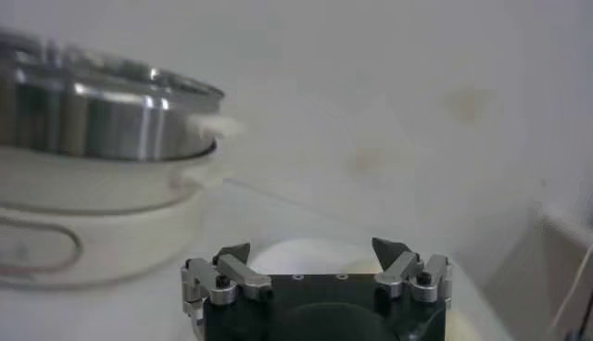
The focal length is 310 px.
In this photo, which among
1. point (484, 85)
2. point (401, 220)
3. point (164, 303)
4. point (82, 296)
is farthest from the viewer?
point (401, 220)

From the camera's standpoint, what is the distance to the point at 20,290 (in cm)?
26.5

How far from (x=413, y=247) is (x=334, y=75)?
407mm

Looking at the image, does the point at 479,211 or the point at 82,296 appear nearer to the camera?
the point at 82,296

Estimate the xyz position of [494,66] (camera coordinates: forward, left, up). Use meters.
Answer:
(0.566, -0.366, 0.206)

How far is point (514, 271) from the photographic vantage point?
64.9 cm

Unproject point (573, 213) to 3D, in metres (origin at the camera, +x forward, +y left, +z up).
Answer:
(0.610, -0.554, -0.075)

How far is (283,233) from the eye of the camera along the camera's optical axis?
1.876 feet

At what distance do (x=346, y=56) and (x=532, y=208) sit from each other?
0.489 m

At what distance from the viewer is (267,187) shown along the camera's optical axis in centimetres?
68.1

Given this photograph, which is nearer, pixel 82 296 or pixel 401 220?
pixel 82 296

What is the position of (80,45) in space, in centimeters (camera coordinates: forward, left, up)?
(48.6, 35.2, 21.0)

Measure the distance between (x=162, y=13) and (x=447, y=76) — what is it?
1.958ft

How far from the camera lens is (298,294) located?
153 millimetres

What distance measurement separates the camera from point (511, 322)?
675mm

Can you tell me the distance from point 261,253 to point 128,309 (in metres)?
0.208

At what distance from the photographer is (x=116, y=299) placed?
0.977 ft

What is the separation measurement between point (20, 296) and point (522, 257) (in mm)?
812

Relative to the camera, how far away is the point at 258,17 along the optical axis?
0.620 meters

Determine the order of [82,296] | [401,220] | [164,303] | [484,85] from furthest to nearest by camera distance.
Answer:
[401,220]
[484,85]
[164,303]
[82,296]

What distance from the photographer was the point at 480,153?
1.986ft

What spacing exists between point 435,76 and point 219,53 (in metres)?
0.442

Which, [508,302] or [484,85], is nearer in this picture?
[484,85]
